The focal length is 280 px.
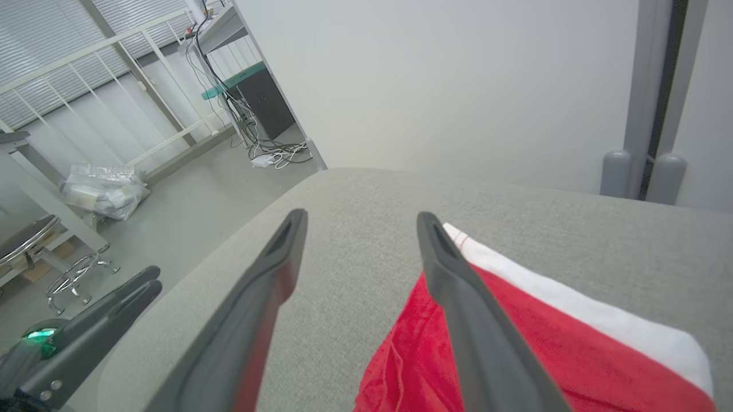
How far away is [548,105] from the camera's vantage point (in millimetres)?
501

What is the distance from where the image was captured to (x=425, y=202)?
0.376 meters

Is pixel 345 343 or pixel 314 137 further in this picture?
pixel 314 137

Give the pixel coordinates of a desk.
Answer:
(223, 31)

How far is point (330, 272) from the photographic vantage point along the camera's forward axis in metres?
0.326

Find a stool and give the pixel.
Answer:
(75,280)

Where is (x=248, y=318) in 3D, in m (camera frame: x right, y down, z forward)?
(-0.028, 0.028, 0.067)

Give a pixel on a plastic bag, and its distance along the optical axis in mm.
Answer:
[103,191], 1968 mm

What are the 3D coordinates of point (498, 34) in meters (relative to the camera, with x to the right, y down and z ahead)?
(0.236, -0.296, 0.483)

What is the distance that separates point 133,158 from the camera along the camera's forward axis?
2.278 metres

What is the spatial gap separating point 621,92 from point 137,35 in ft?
9.380

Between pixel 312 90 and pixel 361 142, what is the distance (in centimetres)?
24.4

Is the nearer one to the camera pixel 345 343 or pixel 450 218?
pixel 345 343

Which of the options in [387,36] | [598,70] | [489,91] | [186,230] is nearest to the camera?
[598,70]

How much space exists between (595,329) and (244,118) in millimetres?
2254

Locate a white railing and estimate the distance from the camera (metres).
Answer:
(111, 41), 1.927 metres

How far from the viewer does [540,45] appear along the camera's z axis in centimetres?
45.2

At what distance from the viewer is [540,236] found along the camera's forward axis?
270 millimetres

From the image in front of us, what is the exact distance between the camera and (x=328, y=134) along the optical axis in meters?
1.069

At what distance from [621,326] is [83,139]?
300.3 centimetres

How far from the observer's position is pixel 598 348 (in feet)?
0.549
